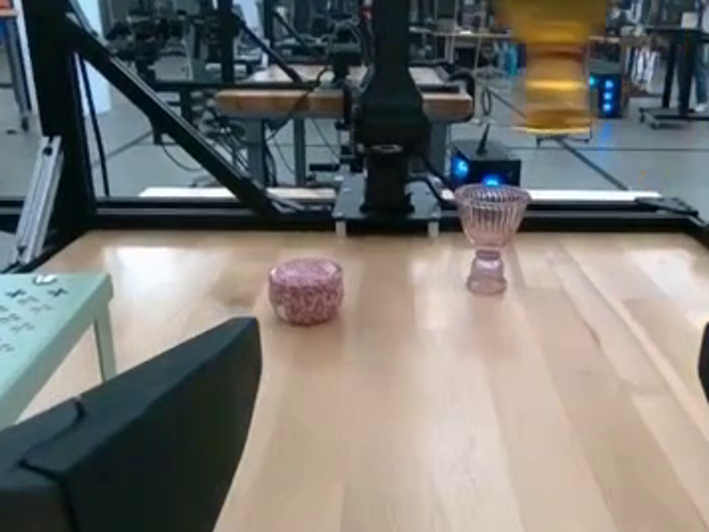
Query: Between the surface at x=273, y=515 and the surface at x=549, y=356, which is nearer the lens?
Result: surface at x=273, y=515
Query: From where this photo was taken, how far away is the surface at x=286, y=511? Report lengths in inches.
Result: 13.7
Query: in the picture how much farther away the surface at x=140, y=159 is than the surface at x=465, y=318
Report lengths in inches.
Result: 113.6
